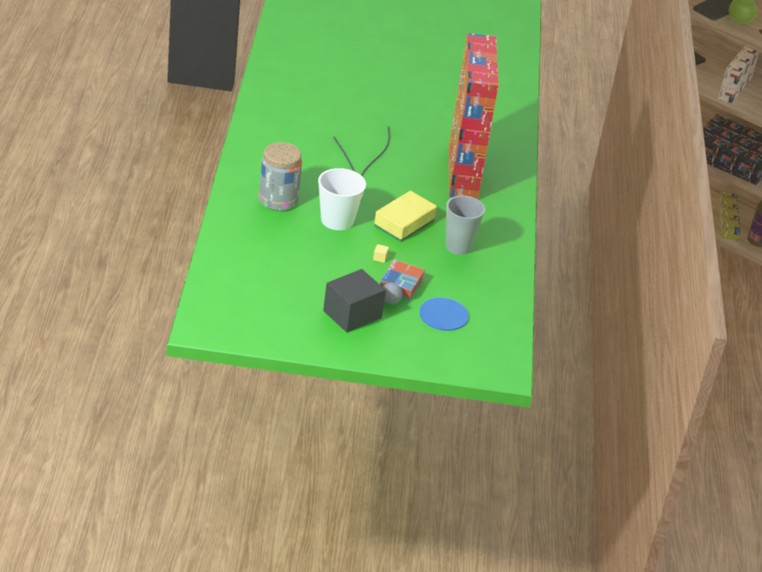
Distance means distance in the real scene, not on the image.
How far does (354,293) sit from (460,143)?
463 millimetres

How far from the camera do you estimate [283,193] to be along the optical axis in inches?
129.71

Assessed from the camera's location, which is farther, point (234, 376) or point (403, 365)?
point (234, 376)

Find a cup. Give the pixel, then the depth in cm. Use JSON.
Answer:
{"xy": [340, 197], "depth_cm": 323.7}

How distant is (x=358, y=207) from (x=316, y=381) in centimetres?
98.6

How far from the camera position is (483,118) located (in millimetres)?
3309

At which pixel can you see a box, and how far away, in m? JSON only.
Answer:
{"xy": [354, 300], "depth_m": 3.032}

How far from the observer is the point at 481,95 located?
3277mm

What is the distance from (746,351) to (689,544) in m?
0.746

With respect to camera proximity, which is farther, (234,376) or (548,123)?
(548,123)

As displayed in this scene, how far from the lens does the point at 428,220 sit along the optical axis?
333.7cm

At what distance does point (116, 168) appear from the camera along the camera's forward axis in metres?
4.786

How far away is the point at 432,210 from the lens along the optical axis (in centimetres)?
333.1

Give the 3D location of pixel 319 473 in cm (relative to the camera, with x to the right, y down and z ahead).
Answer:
(-14.1, 43.0, 394.7)

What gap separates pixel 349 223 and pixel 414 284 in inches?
8.70

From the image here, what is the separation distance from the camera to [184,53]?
5.089 m

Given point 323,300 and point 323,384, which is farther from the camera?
point 323,384

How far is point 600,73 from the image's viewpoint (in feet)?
18.004

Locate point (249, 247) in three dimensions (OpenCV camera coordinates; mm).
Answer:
(-247, -72, 3227)
